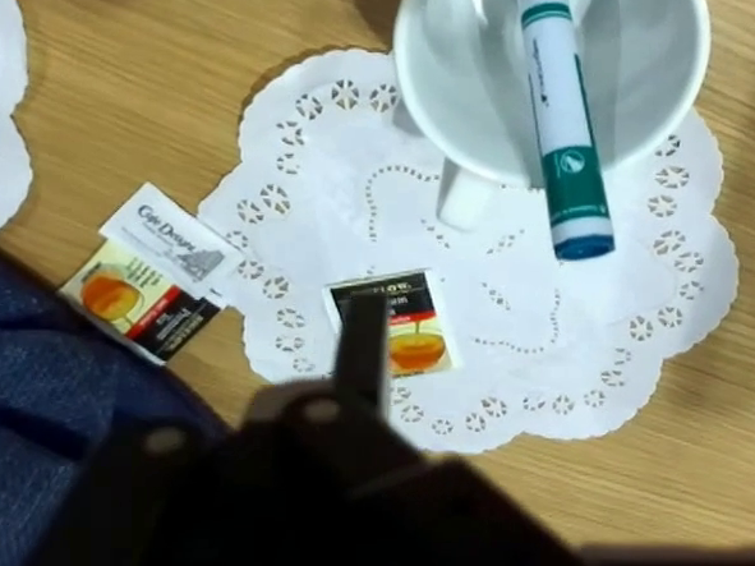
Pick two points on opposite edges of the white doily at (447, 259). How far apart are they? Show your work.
Physical size: about 25.0 cm
Edges: (200, 212), (724, 312)
Size in pixels = sqrt((724 - 200)^2 + (312 - 212)^2) = 533 px
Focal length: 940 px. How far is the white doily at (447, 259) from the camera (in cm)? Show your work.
Distance from the camera = focal length * physical size / size in pixels = 940 * 25.0 / 533 = 44.1 cm
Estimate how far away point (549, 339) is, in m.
0.46
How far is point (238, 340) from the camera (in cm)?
46.8
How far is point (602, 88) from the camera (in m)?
0.33
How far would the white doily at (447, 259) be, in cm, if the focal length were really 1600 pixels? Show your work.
Distance from the camera = focal length * physical size / size in pixels = 1600 * 25.0 / 533 = 75.0 cm
